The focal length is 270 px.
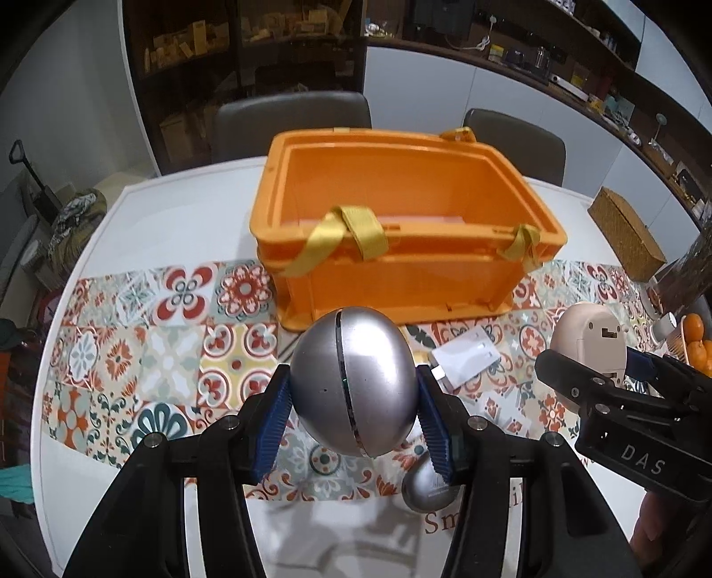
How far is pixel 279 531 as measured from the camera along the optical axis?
18.4cm

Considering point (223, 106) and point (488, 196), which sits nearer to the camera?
point (488, 196)

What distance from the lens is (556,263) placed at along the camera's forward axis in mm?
392

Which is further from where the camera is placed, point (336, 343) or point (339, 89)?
point (339, 89)

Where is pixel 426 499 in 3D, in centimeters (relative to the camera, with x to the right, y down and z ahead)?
(6.5, 17.4, 18.9)

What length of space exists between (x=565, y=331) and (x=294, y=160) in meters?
0.316

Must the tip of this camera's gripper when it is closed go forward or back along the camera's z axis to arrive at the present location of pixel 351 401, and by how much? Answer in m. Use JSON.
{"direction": "back", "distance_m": 0.038}

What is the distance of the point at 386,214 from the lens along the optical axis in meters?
0.384

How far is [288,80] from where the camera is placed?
882 millimetres

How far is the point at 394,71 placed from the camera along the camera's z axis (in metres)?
0.637

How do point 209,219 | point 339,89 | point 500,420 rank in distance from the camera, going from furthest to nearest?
point 339,89, point 209,219, point 500,420

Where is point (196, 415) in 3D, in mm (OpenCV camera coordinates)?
(-166, 119, 238)

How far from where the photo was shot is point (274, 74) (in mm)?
870

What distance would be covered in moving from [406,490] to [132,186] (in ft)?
2.603

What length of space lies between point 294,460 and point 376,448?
0.557ft

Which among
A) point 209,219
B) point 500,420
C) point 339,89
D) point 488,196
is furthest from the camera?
point 339,89

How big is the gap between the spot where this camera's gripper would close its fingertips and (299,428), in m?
0.152

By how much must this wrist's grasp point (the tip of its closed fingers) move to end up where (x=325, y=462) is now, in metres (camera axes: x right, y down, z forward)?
(-0.026, 0.116, 0.096)

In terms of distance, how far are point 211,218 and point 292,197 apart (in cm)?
19.3

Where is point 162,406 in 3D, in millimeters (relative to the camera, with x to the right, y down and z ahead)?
(-213, 116, 236)

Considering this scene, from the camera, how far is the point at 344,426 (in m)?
0.094

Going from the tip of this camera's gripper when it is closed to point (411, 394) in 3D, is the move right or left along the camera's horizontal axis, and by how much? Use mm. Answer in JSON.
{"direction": "right", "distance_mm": 22}

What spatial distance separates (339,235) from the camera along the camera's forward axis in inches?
7.03

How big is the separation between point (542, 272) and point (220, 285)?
1.611 feet

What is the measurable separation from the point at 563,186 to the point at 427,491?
5.154ft

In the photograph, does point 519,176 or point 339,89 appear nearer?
point 519,176

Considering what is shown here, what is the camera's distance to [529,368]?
286 mm
